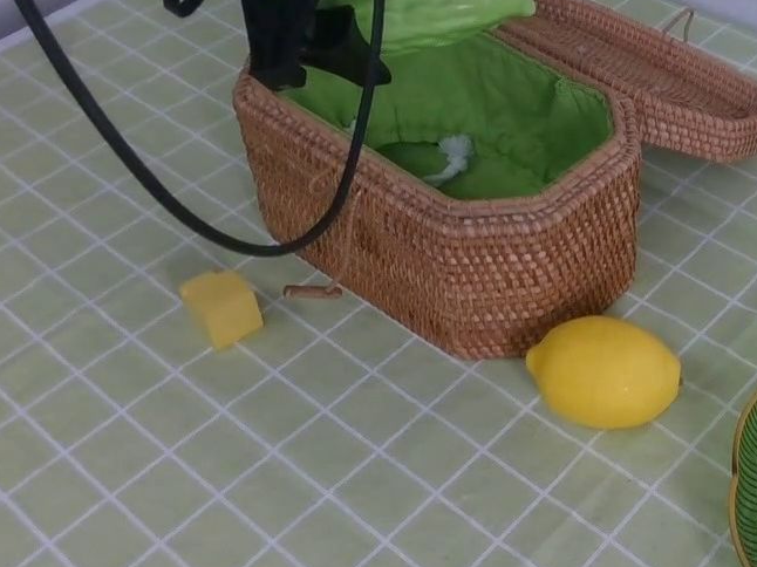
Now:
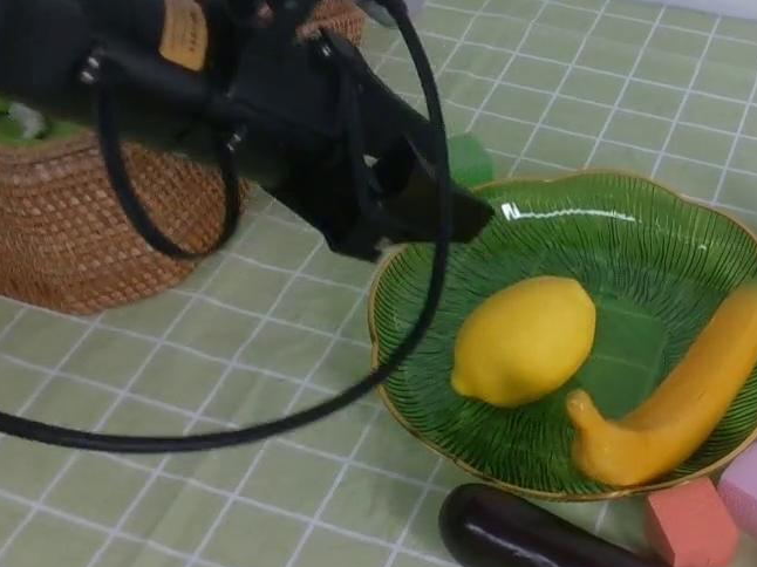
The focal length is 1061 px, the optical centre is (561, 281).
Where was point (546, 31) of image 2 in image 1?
out of view
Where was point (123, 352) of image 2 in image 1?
[489, 407]
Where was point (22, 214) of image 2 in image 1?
[439, 262]
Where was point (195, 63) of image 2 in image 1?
moved
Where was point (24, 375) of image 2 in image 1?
[399, 404]
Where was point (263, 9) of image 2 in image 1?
moved
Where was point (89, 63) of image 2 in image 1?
moved
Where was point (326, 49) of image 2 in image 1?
moved
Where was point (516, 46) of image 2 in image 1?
out of view
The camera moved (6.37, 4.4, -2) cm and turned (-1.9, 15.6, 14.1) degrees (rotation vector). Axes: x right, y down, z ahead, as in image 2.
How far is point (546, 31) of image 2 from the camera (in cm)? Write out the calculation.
In image 1: out of view, so can't triangulate
Depth by eye ≈ 87.2 cm
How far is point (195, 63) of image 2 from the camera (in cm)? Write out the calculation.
In image 1: it moved, so can't triangulate
Depth by eye ≈ 39.2 cm
